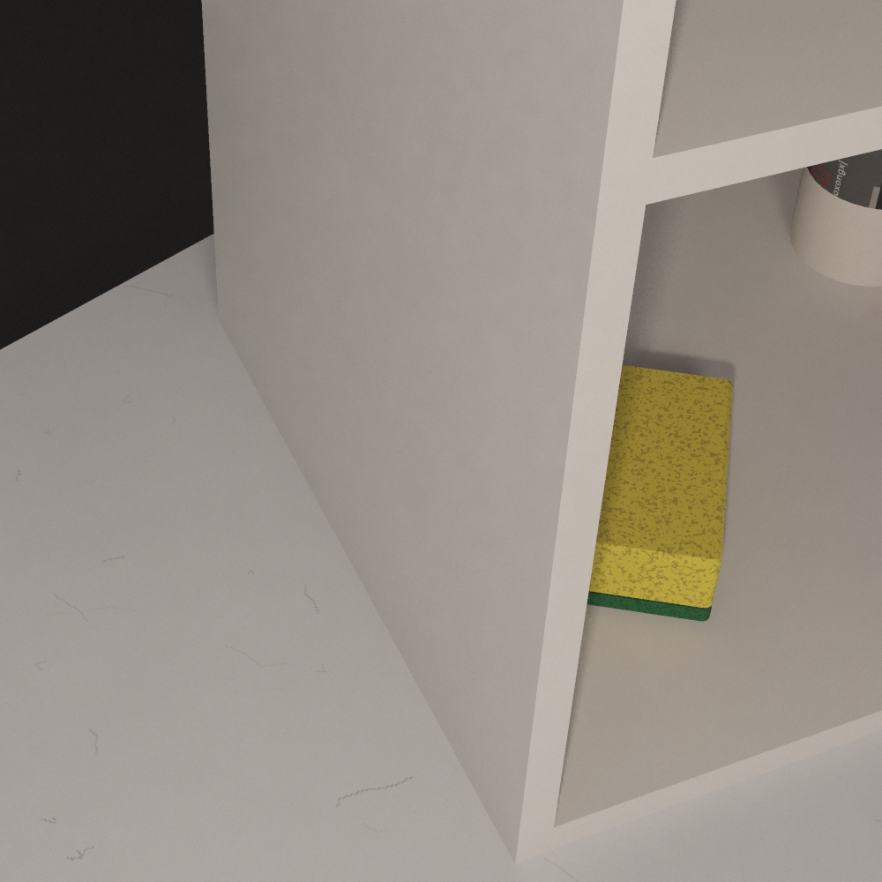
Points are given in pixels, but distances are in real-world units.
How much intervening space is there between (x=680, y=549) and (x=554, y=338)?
19.5 cm

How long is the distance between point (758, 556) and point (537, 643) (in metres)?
0.178

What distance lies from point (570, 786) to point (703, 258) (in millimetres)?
289

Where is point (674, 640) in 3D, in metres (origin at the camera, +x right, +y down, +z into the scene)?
(0.080, 0.069, 0.620)

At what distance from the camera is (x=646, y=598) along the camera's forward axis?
2.041 feet

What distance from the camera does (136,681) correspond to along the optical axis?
2.010 ft

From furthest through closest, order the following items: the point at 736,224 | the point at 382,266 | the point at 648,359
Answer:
the point at 736,224 → the point at 648,359 → the point at 382,266

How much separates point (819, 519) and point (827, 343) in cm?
10.4

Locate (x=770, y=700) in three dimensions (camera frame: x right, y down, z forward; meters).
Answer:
(0.110, 0.087, 0.602)

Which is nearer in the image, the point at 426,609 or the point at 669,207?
the point at 426,609

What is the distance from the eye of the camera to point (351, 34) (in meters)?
0.512

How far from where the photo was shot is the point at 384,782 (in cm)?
58.6

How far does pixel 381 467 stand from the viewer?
59.1cm

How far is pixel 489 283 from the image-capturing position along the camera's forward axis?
0.462 metres

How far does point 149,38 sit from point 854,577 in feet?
6.016

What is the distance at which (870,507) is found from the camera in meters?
0.672

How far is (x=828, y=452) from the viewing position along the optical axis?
693 mm

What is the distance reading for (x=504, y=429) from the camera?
1.570 feet

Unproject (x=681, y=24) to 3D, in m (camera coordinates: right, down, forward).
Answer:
(0.058, -0.100, 0.433)

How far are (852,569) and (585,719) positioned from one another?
0.405 ft

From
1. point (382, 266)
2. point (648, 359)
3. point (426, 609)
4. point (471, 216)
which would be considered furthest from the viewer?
point (648, 359)

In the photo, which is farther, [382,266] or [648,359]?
[648,359]
